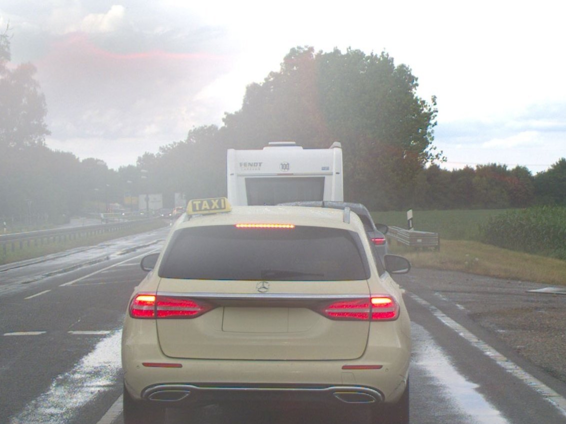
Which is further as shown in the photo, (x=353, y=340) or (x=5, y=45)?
(x=5, y=45)

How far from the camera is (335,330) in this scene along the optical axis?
10.0 m

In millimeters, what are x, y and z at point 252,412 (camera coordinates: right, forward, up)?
(-178, 10044, -1169)

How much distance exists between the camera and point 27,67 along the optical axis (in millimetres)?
69158

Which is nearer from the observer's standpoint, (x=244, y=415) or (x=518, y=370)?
(x=244, y=415)

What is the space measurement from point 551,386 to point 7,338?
24.3 feet

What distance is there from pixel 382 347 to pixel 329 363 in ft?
1.06

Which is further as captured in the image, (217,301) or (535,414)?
(535,414)

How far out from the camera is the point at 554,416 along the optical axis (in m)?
12.0

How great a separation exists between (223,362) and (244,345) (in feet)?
0.53

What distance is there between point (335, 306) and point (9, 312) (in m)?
15.1

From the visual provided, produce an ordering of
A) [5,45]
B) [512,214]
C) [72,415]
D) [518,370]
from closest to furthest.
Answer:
[72,415] < [518,370] < [5,45] < [512,214]

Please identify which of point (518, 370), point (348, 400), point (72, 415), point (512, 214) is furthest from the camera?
point (512, 214)

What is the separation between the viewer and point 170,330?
10037mm

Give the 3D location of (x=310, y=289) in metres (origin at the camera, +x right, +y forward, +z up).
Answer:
(0.16, 10.06, -0.45)

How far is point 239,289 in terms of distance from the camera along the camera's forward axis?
33.0 ft

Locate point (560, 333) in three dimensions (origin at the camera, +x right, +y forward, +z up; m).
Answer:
(3.32, 20.51, -1.45)

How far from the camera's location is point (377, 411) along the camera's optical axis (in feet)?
33.1

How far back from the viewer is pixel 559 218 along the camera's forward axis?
6504 cm

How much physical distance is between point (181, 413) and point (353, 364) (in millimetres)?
1040

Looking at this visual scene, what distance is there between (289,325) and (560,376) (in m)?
5.66

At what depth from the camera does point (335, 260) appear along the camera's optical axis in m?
10.1

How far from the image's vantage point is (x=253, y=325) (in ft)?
33.1
